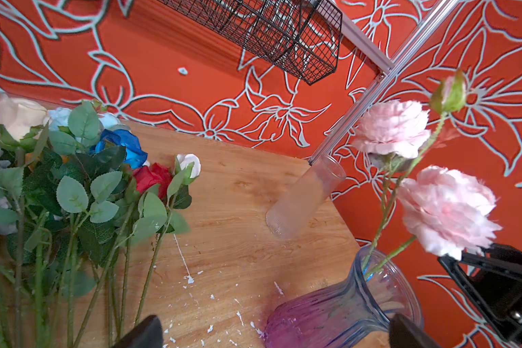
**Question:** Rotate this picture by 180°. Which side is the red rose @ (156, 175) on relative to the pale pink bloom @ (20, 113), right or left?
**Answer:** left

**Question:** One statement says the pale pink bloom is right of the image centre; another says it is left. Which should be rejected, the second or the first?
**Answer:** the first

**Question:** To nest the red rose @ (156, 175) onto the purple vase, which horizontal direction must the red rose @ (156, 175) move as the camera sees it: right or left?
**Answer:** right

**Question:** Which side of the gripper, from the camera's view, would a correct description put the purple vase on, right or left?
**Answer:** right

